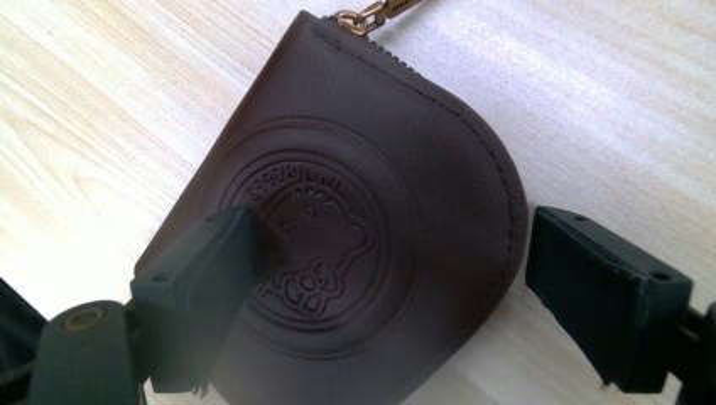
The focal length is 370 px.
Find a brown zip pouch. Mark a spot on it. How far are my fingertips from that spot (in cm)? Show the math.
Where the fingertips would meet: at (386, 223), depth ≈ 11.2 cm
Brown zip pouch: at (368, 169), depth ≈ 8.9 cm
Ahead = object depth − fingertip depth = 8.9 − 11.2 = -2.3 cm
Right of the fingertips ≈ -0.6 cm
Down from the fingertips ≈ -1.4 cm
Straight-line distance = √(ahead² + right² + down²) = √((-2.3)² + (-0.6)² + (-1.4)²) = 2.8 cm
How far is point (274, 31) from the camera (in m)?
0.116
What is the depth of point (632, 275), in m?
0.061
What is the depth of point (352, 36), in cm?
8.8
